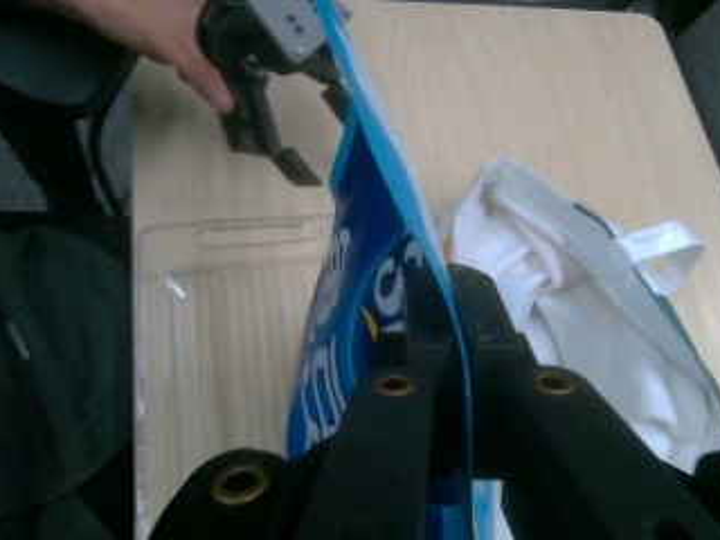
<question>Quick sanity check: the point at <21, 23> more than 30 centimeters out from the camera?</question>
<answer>Yes.</answer>
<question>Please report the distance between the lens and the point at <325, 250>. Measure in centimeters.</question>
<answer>The point at <325, 250> sits about 41.9 centimeters away.</answer>
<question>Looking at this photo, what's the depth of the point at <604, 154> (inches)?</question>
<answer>Roughly 19.4 inches from the viewpoint.</answer>
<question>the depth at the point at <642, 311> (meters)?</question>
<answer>Depth: 0.333 meters.</answer>
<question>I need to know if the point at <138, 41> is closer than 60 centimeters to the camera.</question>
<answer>Yes.</answer>
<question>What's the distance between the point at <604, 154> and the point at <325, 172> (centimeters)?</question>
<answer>Looks like 29.2 centimeters.</answer>
